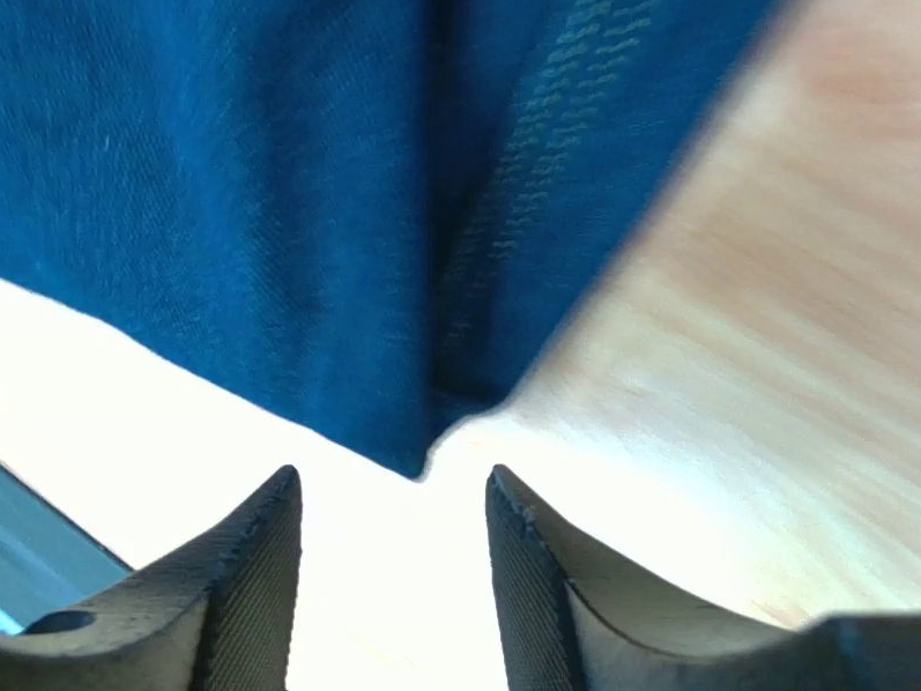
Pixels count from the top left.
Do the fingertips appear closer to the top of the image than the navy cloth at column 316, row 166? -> No
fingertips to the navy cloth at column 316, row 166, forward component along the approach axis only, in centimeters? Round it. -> 4
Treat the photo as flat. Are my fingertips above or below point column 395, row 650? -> Above
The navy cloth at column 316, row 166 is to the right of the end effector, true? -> No
